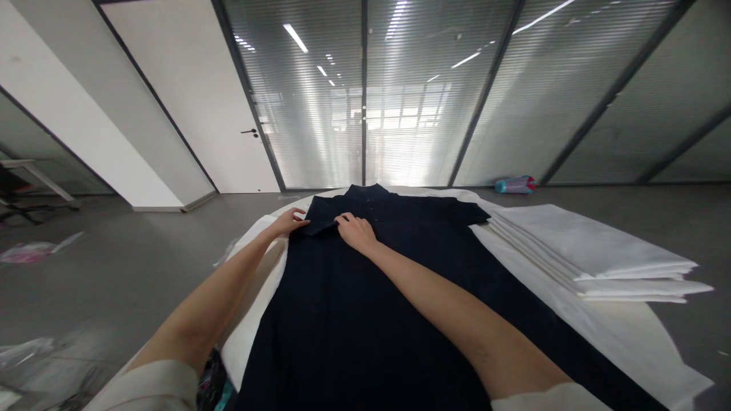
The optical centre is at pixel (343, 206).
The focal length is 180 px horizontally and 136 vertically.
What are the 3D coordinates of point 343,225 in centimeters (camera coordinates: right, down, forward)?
(-0.1, 6.2, 43.3)

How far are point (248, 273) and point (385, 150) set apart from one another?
13.964 feet

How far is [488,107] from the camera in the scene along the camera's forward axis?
2.006 m

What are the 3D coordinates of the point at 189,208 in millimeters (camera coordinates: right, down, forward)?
(-1967, 41, 2301)

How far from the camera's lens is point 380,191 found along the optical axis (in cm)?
68.6

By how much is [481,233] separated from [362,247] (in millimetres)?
301

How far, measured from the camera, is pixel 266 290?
33.5 cm

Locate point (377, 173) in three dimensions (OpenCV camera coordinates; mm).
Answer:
(743, -962, 4092)

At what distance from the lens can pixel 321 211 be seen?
56.0cm

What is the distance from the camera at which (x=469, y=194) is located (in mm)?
619

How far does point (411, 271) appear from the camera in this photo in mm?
304

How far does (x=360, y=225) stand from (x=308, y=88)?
3596 millimetres

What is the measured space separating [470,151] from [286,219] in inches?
94.23

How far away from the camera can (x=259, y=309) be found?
0.297 meters

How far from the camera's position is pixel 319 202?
606mm

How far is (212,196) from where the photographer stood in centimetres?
257.8

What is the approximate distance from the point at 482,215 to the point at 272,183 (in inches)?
88.67

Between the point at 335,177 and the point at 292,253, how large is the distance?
16.224 ft
